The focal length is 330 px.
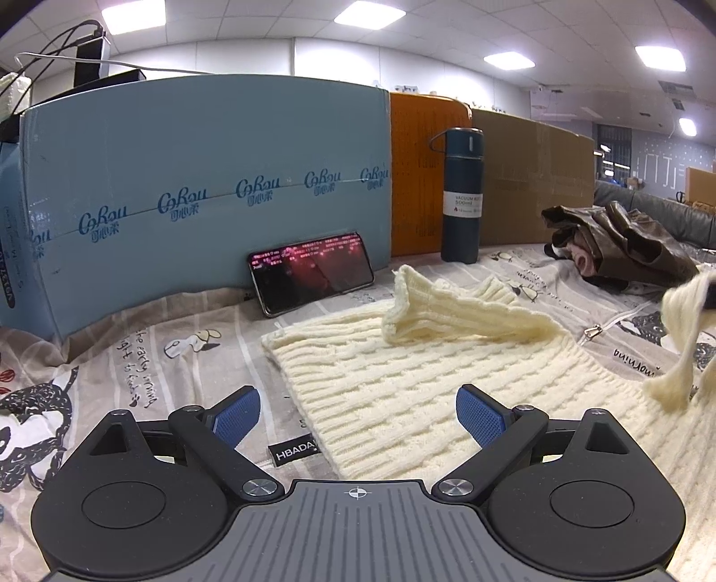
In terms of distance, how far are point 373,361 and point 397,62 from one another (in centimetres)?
471.1

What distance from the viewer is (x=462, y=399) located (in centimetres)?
13.1

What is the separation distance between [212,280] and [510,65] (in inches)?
207.30

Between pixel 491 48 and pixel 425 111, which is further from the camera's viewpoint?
pixel 491 48

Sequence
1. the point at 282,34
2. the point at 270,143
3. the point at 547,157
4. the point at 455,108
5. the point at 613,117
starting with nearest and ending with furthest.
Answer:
the point at 270,143 < the point at 455,108 < the point at 547,157 < the point at 282,34 < the point at 613,117

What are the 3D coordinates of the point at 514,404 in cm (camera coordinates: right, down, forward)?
(9.8, 6.1, 19.1)

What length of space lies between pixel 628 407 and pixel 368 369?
197mm

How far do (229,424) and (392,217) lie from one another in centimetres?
47.3

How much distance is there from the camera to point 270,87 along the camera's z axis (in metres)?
0.303

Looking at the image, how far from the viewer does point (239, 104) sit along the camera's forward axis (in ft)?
0.951

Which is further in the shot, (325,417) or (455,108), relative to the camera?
(455,108)

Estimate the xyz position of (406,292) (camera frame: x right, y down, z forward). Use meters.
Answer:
(0.037, -0.013, 0.263)

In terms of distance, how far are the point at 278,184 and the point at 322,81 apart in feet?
0.471

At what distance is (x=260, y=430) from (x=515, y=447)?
16.2cm

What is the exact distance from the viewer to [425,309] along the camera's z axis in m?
0.267

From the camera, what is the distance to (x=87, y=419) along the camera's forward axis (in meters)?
0.180

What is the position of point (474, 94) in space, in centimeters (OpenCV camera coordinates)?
(176.9, -330.4, 418.3)

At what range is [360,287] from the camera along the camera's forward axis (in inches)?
16.86

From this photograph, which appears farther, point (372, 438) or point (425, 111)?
point (425, 111)

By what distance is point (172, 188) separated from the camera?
0.911 feet

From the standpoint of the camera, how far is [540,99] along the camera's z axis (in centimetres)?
442.3

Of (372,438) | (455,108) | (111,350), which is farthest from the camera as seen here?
(455,108)

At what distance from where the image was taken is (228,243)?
0.337 m
